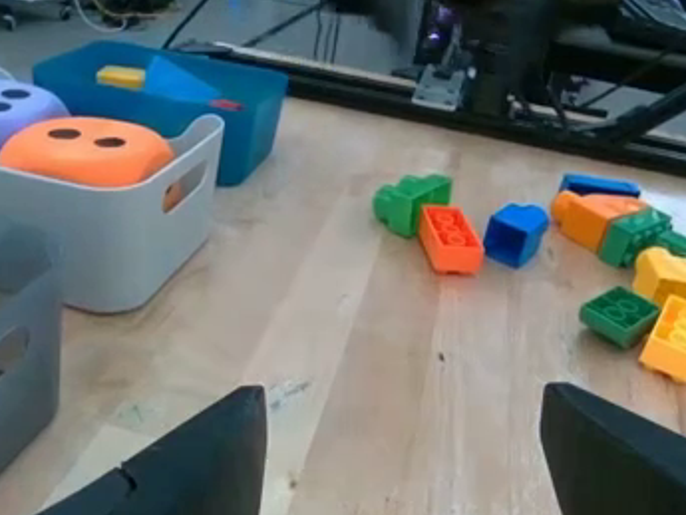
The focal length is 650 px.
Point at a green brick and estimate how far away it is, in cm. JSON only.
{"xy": [621, 315], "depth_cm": 41.0}
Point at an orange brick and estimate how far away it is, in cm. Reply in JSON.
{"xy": [679, 344], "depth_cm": 38.5}
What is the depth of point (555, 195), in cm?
60.1
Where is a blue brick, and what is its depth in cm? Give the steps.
Location: (519, 223)
Edge pixels: (502, 260), (526, 206)
Apparent span = sqrt((526 - 502)^2 + (260 - 206)^2) = 59 px
Physical span ≈ 4.5 cm
Distance from the camera = focal length * physical span / apparent span = 650 * 4.5 / 59 = 49.6 cm
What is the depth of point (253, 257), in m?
0.45
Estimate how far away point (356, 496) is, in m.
0.29
